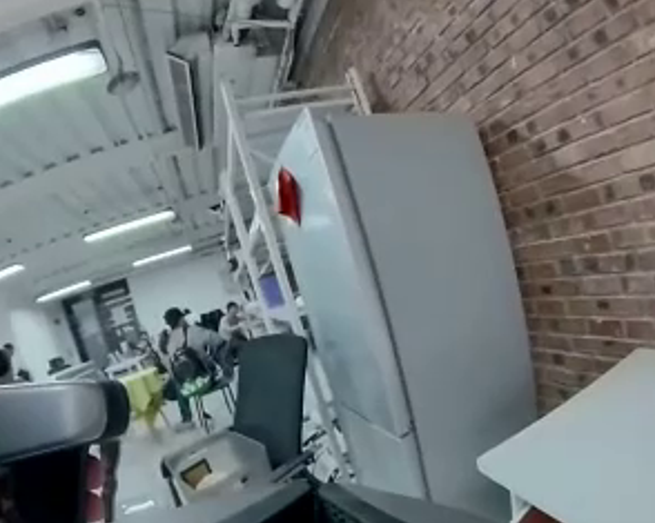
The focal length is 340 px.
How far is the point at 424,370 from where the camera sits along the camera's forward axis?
819 millimetres

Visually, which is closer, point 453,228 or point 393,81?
point 453,228

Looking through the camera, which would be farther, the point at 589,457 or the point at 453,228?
the point at 453,228

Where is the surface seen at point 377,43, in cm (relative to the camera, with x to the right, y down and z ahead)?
(22.6, -98.3, 140.9)

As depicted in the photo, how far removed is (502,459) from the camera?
1.593 ft

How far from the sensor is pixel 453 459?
2.714 feet

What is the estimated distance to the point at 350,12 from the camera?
150.3 cm

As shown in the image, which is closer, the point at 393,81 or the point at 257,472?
the point at 257,472

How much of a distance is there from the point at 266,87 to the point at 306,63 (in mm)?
405

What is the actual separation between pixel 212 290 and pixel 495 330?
3.700 m

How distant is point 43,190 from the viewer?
266.9cm

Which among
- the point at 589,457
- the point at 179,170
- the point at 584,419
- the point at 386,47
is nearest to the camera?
the point at 589,457

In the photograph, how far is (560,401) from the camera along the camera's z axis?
94.5 centimetres

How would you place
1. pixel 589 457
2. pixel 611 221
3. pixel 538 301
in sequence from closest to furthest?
pixel 589 457
pixel 611 221
pixel 538 301

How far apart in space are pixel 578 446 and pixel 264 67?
8.159 feet

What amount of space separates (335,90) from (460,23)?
62.3 centimetres

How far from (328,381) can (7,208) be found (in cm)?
365.0

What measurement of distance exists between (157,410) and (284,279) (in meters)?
2.739

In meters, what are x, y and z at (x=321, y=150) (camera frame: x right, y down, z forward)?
(-0.012, -0.261, 0.782)

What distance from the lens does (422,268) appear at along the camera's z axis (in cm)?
85.0

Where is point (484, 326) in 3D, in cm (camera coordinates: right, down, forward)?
(45.5, 17.6, 90.8)

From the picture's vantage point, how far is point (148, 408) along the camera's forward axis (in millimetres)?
2784

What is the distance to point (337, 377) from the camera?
110.3 centimetres
